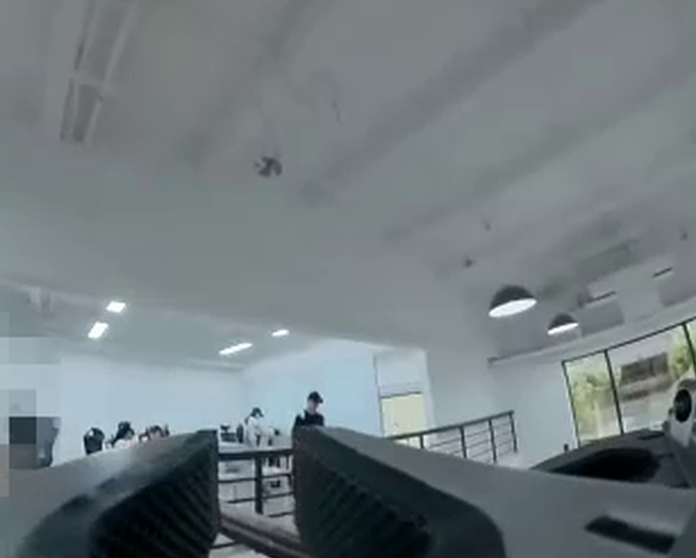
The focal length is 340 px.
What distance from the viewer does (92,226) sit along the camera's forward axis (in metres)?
2.133

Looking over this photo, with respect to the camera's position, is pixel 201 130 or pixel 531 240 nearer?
pixel 201 130

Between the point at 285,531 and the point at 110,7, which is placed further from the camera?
the point at 110,7

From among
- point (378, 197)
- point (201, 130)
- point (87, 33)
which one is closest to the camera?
point (87, 33)

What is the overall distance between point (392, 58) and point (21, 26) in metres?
2.676

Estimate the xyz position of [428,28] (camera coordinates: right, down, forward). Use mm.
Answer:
(695, -1820, 2275)

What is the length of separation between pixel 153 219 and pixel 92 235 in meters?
0.555

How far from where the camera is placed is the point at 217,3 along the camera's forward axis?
168.6cm

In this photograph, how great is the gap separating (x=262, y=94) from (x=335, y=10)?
0.842 metres

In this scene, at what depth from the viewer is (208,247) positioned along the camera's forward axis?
2.893 m

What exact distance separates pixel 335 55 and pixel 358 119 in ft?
2.218

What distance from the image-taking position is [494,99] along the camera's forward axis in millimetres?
2928

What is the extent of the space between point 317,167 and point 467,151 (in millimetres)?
1561

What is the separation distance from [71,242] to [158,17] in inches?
68.47

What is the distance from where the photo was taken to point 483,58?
257.5 centimetres

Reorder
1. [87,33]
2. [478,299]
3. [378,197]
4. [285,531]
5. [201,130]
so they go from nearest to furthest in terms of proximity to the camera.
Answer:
[285,531], [87,33], [201,130], [378,197], [478,299]

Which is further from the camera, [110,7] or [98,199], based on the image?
[98,199]

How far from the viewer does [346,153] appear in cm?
327.0

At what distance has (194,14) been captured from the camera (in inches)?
66.81

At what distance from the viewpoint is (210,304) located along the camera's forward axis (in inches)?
110.13

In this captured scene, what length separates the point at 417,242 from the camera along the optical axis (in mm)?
4955

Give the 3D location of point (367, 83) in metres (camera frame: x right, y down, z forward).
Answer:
(0.219, -1.565, 2.601)

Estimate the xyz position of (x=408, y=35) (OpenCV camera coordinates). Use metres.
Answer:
(0.538, -1.780, 2.298)
